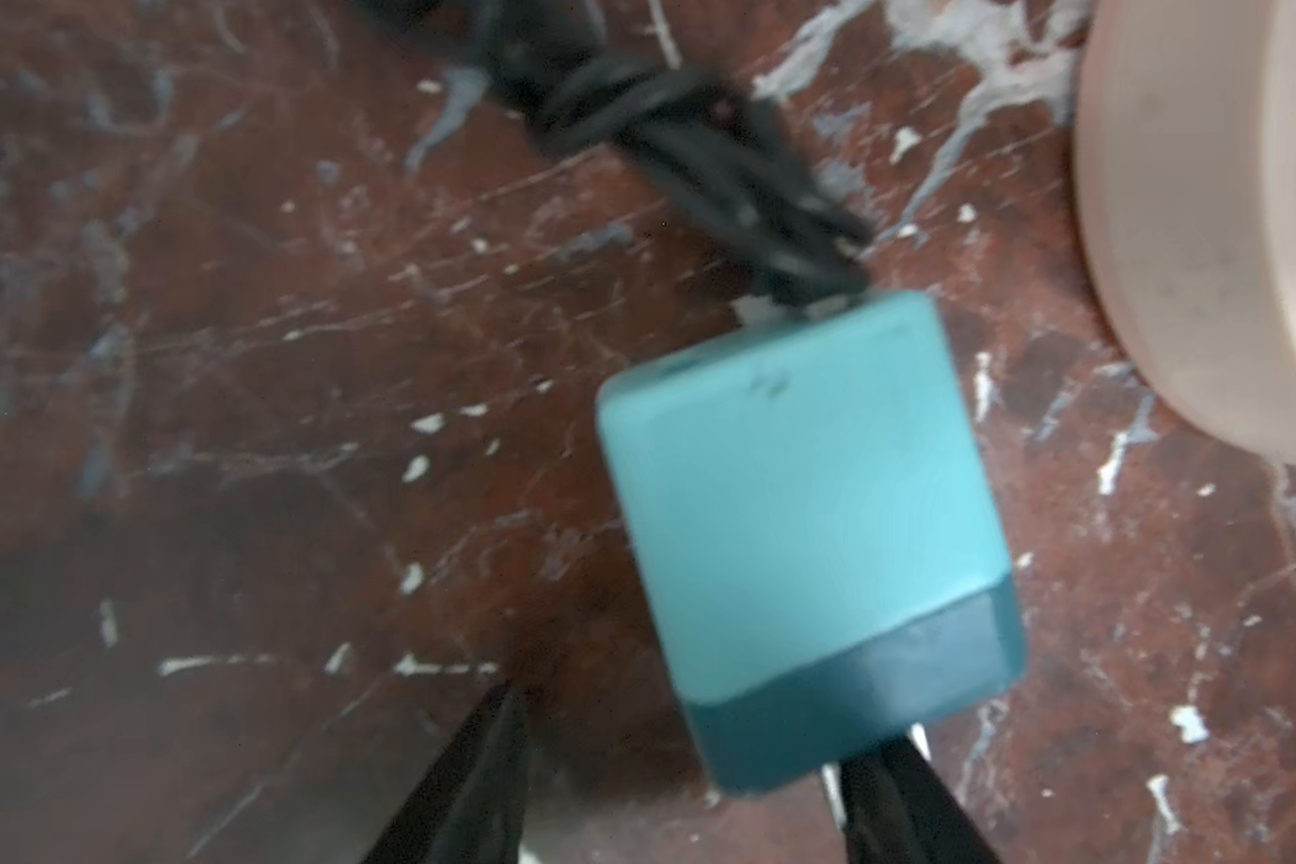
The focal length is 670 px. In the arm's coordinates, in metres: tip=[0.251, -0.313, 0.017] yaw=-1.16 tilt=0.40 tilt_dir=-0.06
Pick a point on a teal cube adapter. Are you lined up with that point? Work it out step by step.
Teal cube adapter: at (796, 468)
Where the gripper would land: (673, 694)
Error right in the image ~ 0.009 m
Error up in the image ~ 0.041 m
Image right, in the arm's axes = (cos(yaw), sin(yaw)) = (cos(-1.16), sin(-1.16)) = (0.399, -0.917)
Image up, in the arm's axes = (-sin(yaw), cos(yaw)) = (0.917, 0.399)
Move = error right * image right + error up * image up = 0.009 * (0.399, -0.917) + 0.041 * (0.917, 0.399) = (0.041, 0.008) m
New position = tip + move = (0.251, -0.313) + (0.041, 0.008) = (0.292, -0.305) m
Length of the move = sqrt(0.041**2 + 0.008**2) = 0.042 m
Lined up (within 0.02 m)? 0.042 >= 0.02, so no
